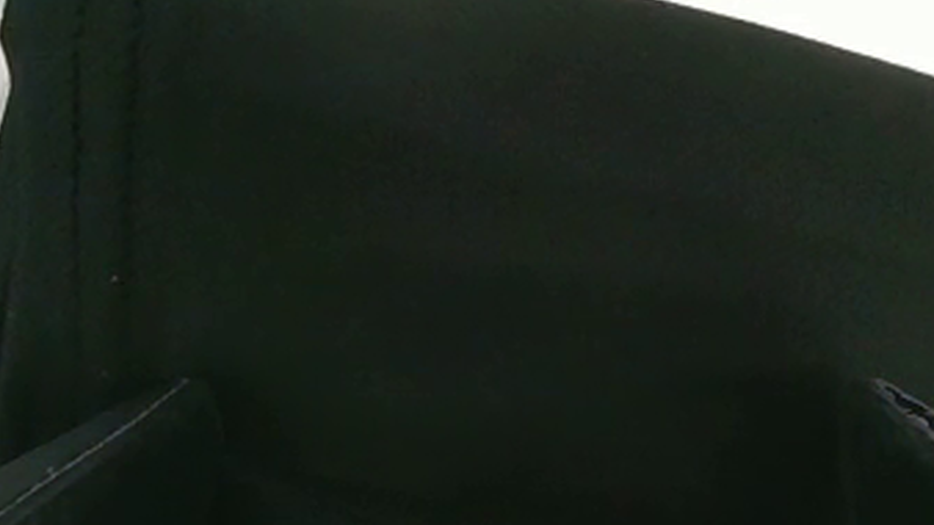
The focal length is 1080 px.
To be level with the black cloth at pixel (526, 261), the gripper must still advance 2.2 cm.
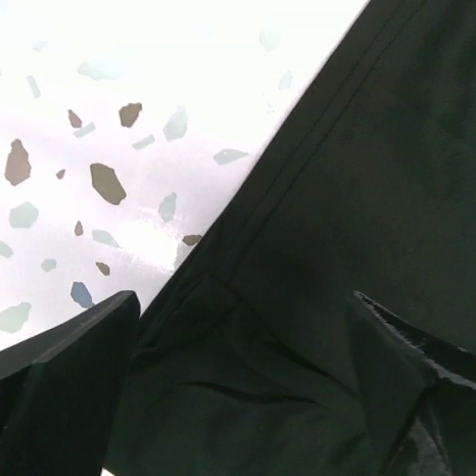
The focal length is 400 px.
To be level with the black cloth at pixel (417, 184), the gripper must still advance 5.5 cm.
